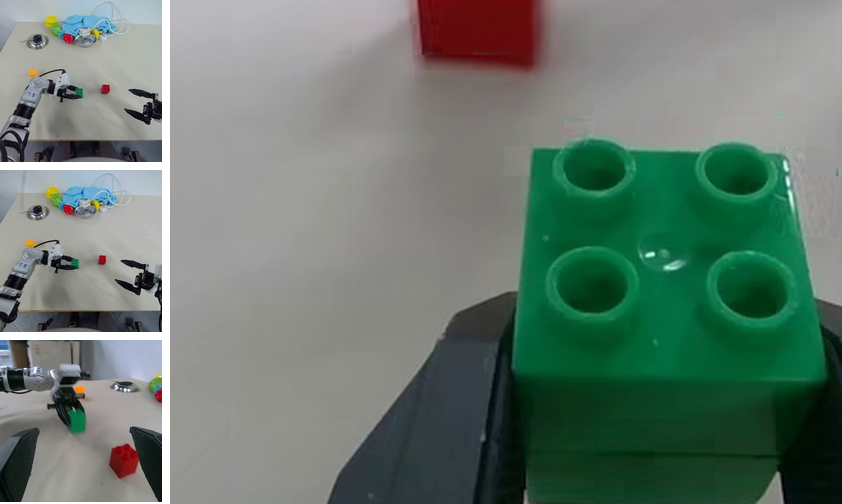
Which object has the greater depth, the green cube at <667, 317> or the spot at pixel <451, 22>? Answer: spot at pixel <451, 22>
How far apart are the green cube at <667, 317> and the spot at pixel <805, 271> in real space, point to point (mm)? No need to be exact. Just the number. Answer: 16
How far does the camera sit from the spot at pixel <707, 478> (mm)? No need to be exact. Just the number. Answer: 87
What is the depth value of the spot at pixel <829, 436> (mm)? No need to be exact. Just the number. Answer: 69
What's the depth to the spot at pixel <608, 432> (mm)? No need to be exact. Just the number. Answer: 80
